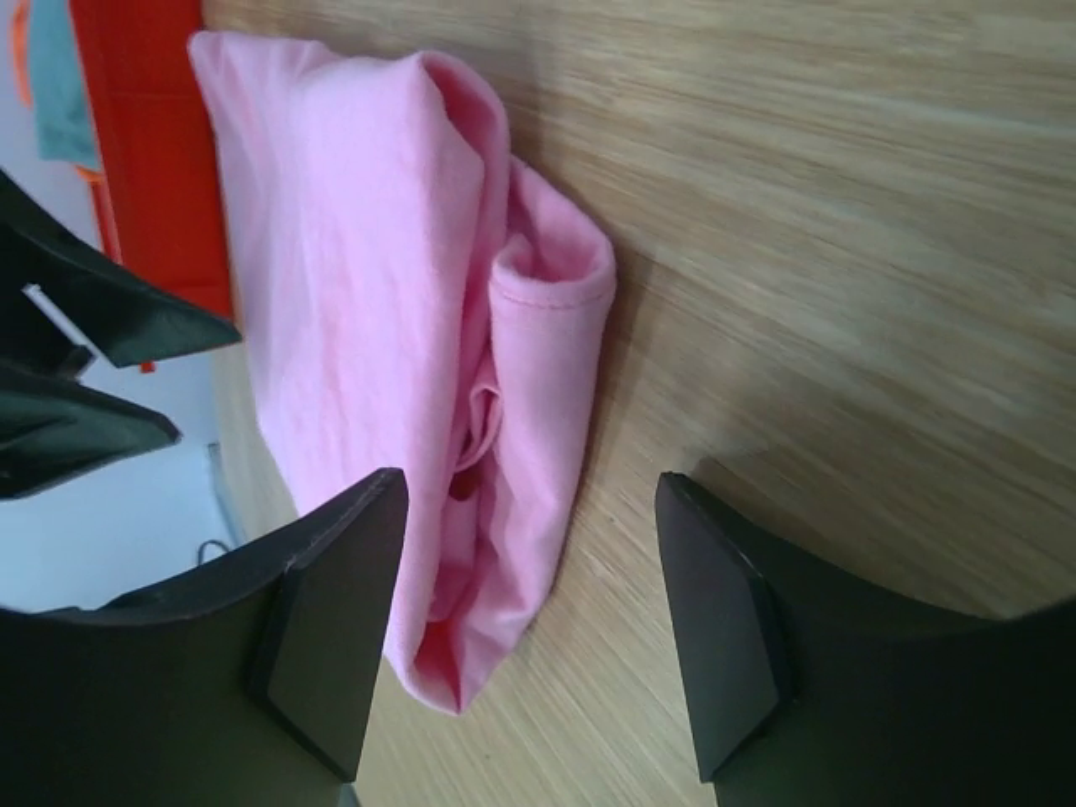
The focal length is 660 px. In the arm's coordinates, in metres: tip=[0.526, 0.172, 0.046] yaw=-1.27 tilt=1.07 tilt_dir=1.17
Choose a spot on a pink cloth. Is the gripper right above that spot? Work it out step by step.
Pink cloth: pixel (427, 290)
Where the gripper would land: (620, 458)
Offset right in the picture ≈ -0.031 m
Offset up in the picture ≈ 0.041 m
Picture right, in the arm's axes = (cos(yaw), sin(yaw)) = (cos(-1.27), sin(-1.27)) = (0.296, -0.955)
Picture up, in the arm's axes = (-sin(yaw), cos(yaw)) = (0.955, 0.296)
Move = offset right * picture right + offset up * picture up = -0.031 * (0.296, -0.955) + 0.041 * (0.955, 0.296) = (0.030, 0.042) m
Goal = tip + move = (0.526, 0.172) + (0.030, 0.042) = (0.556, 0.214) m
Length of the move = sqrt(0.030^2 + 0.042^2) = 0.052 m
Lined up (within 0.02 m)? 0.052 >= 0.02, so no
